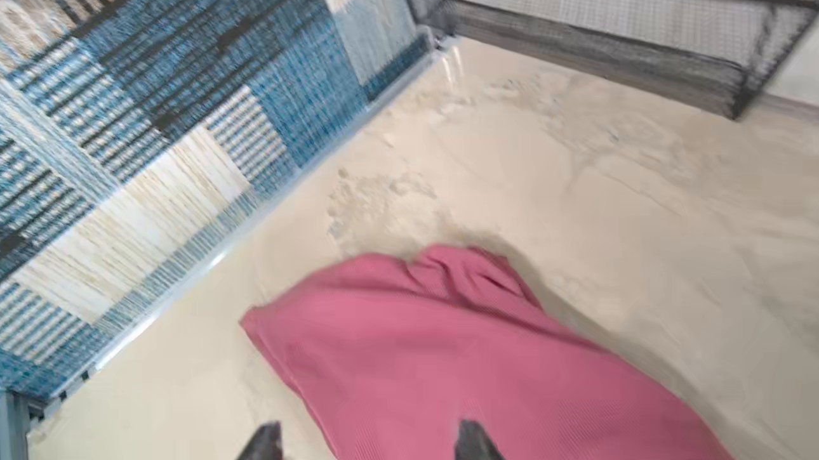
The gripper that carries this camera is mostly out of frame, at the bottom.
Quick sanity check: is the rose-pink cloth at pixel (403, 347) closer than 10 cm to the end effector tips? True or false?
false

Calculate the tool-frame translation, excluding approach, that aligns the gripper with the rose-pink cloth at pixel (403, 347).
right by 2.7 cm, down by 13.4 cm

